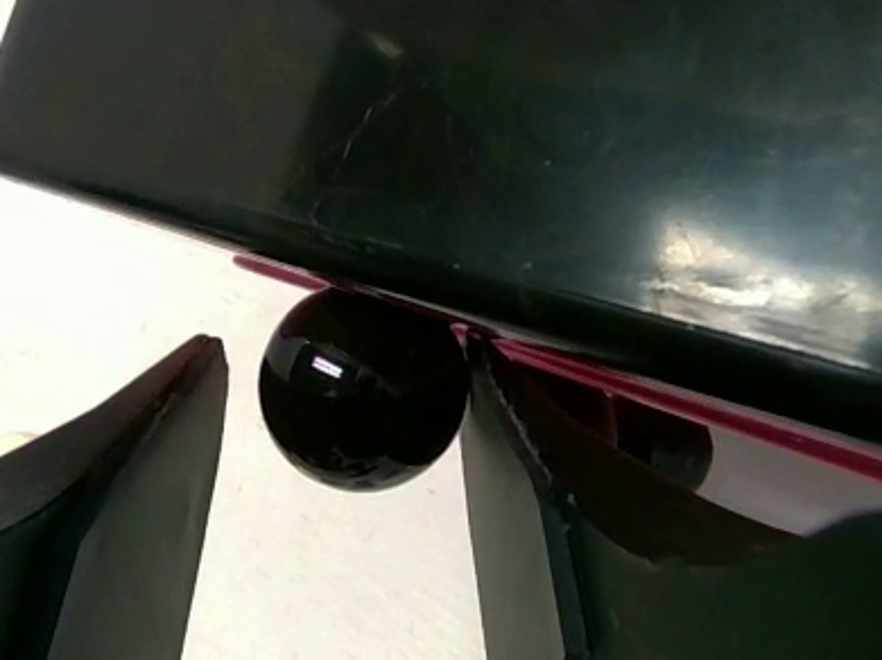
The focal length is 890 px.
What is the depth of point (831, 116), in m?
0.067
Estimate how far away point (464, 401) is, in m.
0.125
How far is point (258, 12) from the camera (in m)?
0.109
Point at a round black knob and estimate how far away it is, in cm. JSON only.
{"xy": [365, 374], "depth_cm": 11.8}
